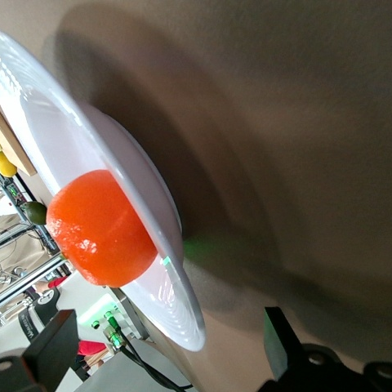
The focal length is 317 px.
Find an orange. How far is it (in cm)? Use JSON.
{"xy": [101, 230], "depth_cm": 17.3}
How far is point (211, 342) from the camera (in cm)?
30.1
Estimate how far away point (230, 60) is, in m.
0.094
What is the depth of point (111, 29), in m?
0.134
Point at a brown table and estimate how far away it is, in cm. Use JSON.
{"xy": [321, 122], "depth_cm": 8.2}
